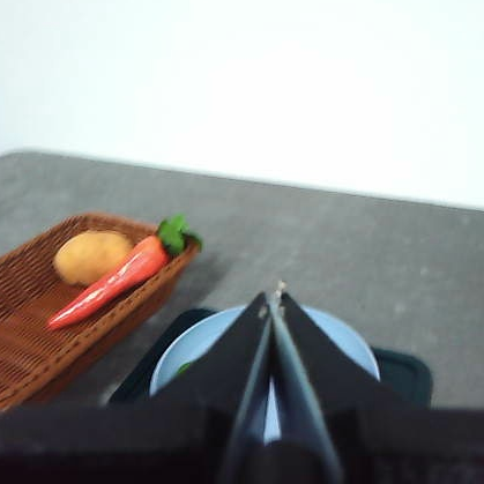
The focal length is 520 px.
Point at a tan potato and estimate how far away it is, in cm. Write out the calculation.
Position in the image: (90, 253)
Edge pixels: (60, 275), (120, 234)
Span in the image = sqrt((120 - 60)^2 + (275 - 234)^2) = 73 px
True span ≈ 8.0 cm
Depth = focal length * true span / span in the image = 520 * 8.0 / 73 = 57.0 cm
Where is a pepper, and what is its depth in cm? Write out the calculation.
Position in the image: (159, 247)
Edge pixels: (63, 307), (187, 229)
Span in the image = sqrt((187 - 63)^2 + (307 - 229)^2) = 146 px
True span ≈ 15.1 cm
Depth = focal length * true span / span in the image = 520 * 15.1 / 146 = 53.8 cm
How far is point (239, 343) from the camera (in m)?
0.100
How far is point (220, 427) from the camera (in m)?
0.067
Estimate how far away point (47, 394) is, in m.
0.450
